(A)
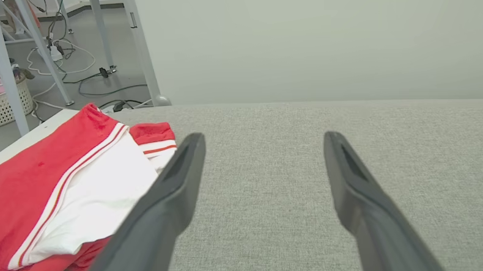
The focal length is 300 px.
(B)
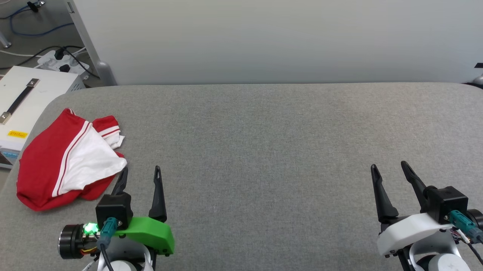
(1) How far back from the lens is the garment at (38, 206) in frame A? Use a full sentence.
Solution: Looking through the camera, the garment at (38, 206) in frame A is about 27.1 centimeters away.
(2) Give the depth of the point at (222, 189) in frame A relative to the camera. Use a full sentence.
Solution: The camera sees the point at (222, 189) in frame A at a depth of 31.4 centimeters.
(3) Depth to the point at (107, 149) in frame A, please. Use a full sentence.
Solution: In camera coordinates, the point at (107, 149) in frame A has a depth of 31.5 centimeters.
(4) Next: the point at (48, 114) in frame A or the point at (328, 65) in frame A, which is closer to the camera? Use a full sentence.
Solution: Depth-wise, of the point at (48, 114) in frame A and the point at (328, 65) in frame A, the nearer is the point at (328, 65) in frame A.
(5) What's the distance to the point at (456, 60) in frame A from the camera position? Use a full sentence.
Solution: As far as I can tell, the point at (456, 60) in frame A is 58.7 centimeters from the camera.
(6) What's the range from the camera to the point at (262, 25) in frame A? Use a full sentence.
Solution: The camera sees the point at (262, 25) in frame A at a depth of 61.3 centimeters.
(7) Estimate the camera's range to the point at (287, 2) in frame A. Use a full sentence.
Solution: The point at (287, 2) in frame A lies at roughly 57.8 centimeters from the camera.
